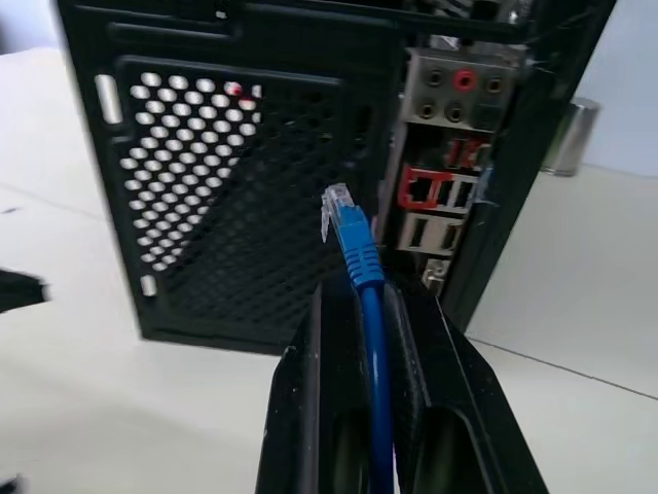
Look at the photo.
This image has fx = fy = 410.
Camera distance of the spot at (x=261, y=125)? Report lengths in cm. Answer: About 16.4 centimetres
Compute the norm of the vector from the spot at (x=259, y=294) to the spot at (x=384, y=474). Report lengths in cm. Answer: About 16.6 centimetres
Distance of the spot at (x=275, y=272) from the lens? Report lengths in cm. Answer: About 21.2 centimetres
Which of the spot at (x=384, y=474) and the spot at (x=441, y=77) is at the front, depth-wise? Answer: The spot at (x=384, y=474)
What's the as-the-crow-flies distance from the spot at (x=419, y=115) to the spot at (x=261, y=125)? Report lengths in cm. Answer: About 6.3 centimetres
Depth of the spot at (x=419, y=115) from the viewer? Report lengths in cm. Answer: About 15.9 centimetres
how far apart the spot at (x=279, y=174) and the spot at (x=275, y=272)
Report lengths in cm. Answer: About 5.7 centimetres
